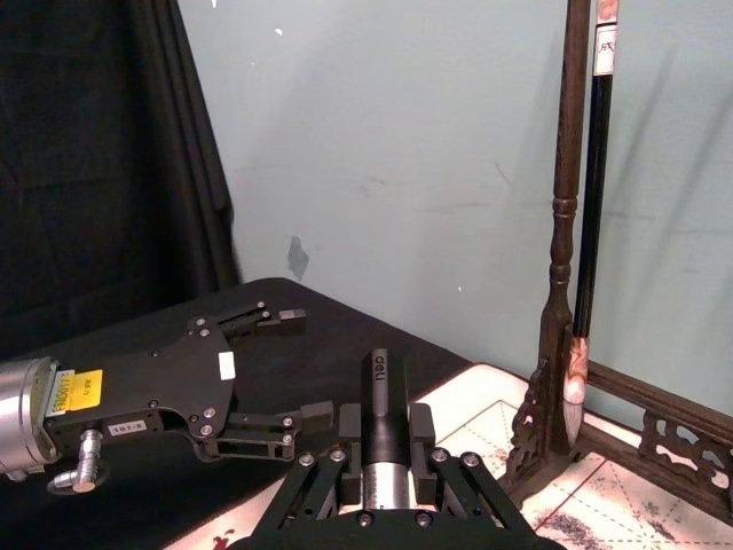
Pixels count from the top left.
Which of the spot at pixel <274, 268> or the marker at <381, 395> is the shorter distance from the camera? The marker at <381, 395>
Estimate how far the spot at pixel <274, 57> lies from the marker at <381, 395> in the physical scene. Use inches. 23.9 in
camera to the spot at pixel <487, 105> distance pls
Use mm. 402 mm
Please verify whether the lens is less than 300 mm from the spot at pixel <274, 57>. Nope
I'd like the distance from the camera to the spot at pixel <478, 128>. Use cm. 41.5 cm
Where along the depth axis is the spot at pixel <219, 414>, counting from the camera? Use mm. 246 mm
